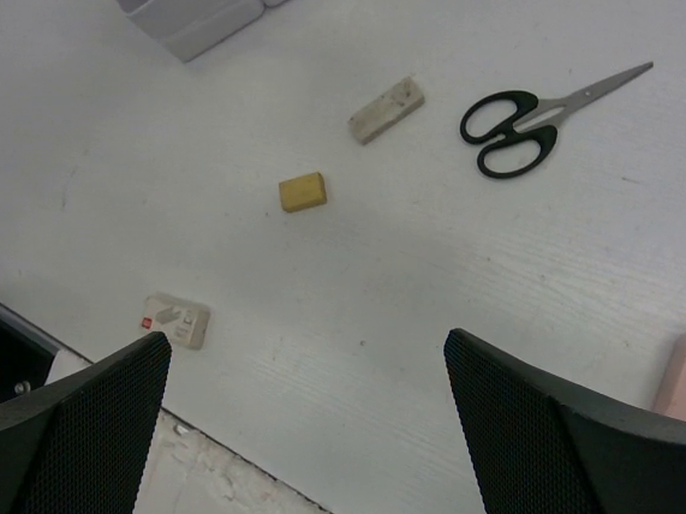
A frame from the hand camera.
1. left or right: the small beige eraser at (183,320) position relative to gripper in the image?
left
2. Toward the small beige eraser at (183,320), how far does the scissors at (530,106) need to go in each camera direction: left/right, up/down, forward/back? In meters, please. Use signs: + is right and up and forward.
-0.242, -0.145, +0.060
